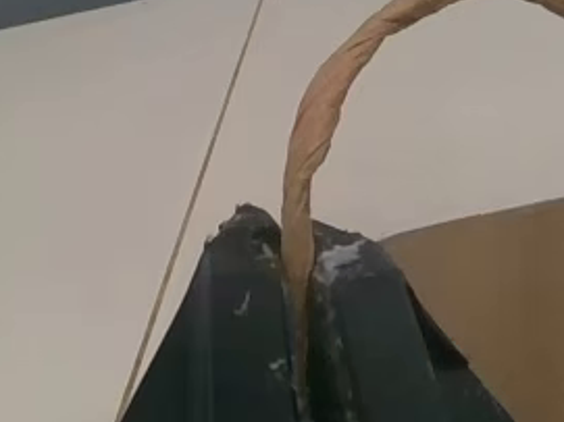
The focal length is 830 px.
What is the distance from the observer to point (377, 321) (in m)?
0.07

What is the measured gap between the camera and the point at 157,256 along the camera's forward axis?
42.3 centimetres

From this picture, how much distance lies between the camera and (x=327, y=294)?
0.08 m

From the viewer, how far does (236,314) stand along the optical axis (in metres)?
0.07

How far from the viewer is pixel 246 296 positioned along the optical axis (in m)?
0.07

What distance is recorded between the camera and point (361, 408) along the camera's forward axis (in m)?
0.07

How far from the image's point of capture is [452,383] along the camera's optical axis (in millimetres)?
69

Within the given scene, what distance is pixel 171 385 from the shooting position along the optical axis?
6.9cm

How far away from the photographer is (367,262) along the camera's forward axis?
8.0 centimetres

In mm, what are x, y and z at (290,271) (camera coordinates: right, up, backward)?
(1, -6, -83)
